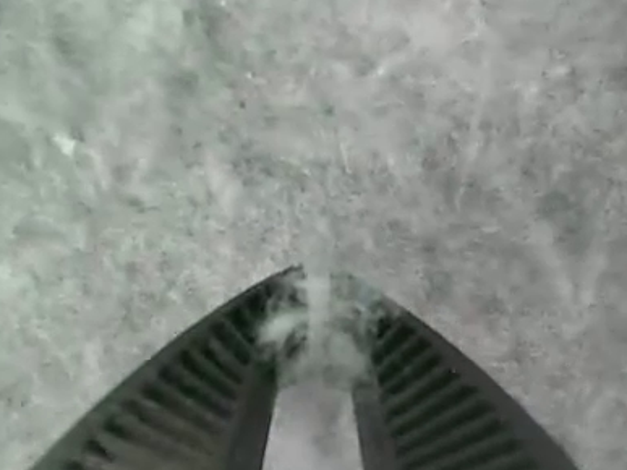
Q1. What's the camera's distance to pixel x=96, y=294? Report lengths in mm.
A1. 152 millimetres

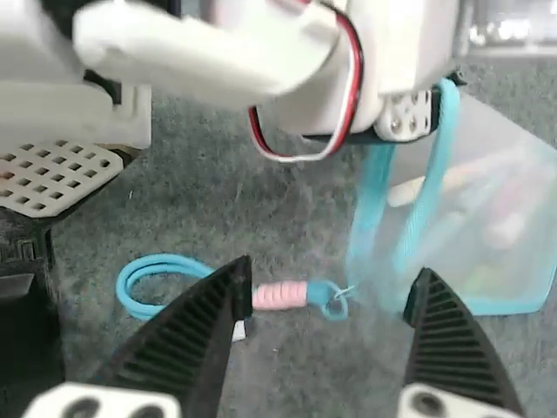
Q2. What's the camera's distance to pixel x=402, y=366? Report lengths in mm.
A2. 282 millimetres

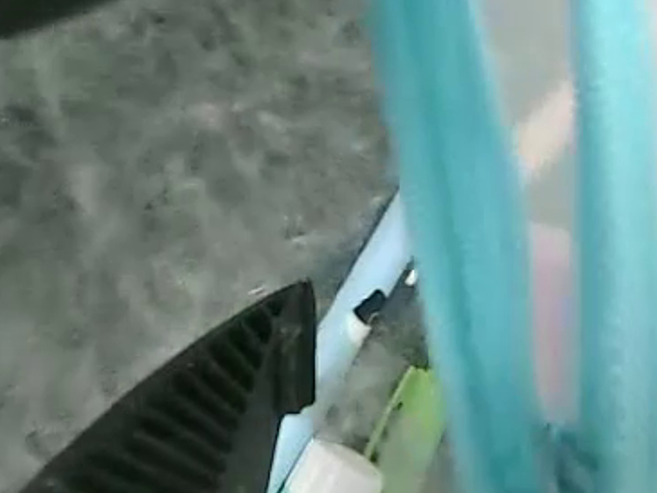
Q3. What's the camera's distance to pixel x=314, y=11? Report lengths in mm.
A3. 190 millimetres

